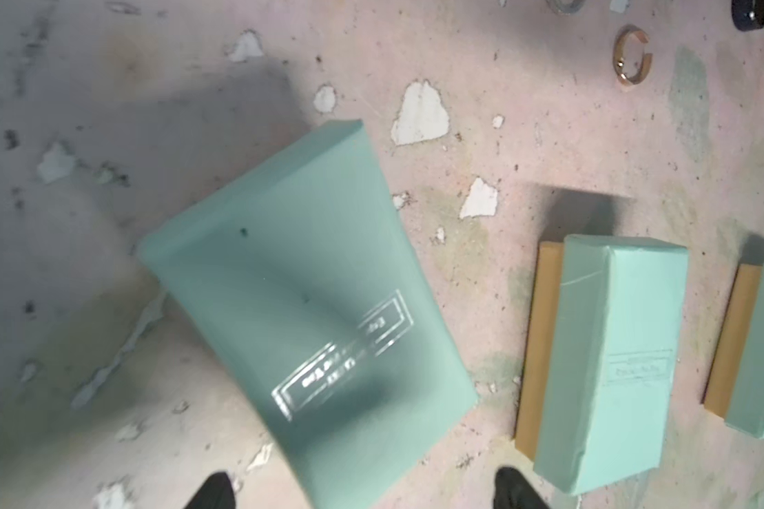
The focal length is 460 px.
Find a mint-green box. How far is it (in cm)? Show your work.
Pixel: (288, 265)
Opposite edges: (241, 386), (419, 264)
Span in the image = √((419 − 241)² + (386 − 264)²) = 216 px
True span ≈ 4.5 cm
Distance = focal length × true span / span in the image = 460 × 4.5 / 216 = 9.6 cm
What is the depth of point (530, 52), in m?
0.154
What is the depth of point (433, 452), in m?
0.157
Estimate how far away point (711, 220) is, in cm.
22.6
